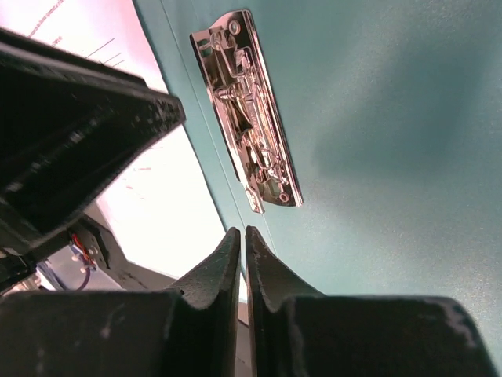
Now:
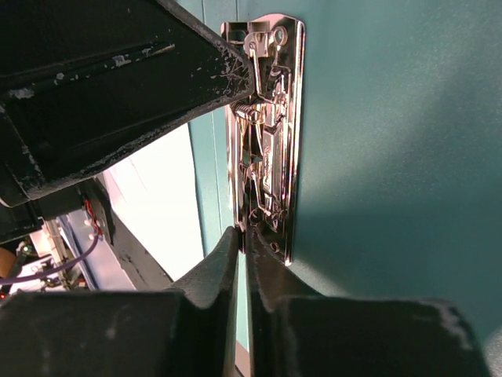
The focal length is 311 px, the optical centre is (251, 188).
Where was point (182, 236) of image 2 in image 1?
[181, 228]
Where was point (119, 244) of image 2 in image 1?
[116, 266]
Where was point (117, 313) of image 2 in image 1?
on the gripper
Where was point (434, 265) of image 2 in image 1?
[384, 165]
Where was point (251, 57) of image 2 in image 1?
[217, 52]
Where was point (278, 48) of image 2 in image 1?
[234, 38]
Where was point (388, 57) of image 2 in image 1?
[317, 29]
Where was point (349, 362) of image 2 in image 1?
on the gripper
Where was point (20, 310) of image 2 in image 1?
on the gripper
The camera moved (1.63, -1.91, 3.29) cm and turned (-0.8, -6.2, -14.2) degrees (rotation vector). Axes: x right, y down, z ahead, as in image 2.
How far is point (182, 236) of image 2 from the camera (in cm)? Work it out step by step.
In image 1: (181, 228)
Lens distortion: small
Corrected for the turn = (181, 228) rotated by (0.8, 6.2, 14.2) degrees = (208, 209)
Parallax in y = 209 - 236 = -27 px
Pixels from centre = 209 - 188 = 21 px
Depth = (focal length * move down - pixels from centre * move ahead) / parallax = (311 * (-1.91) - 21 * 3.29) / (-27) = (-594.01 - 69.09) / (-27) = -663.1 / (-27) = 24.6 cm
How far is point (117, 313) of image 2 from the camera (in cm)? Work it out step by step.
In image 1: it moves with the camera, so can't triangulate
Estimated depth: about 3.3 cm
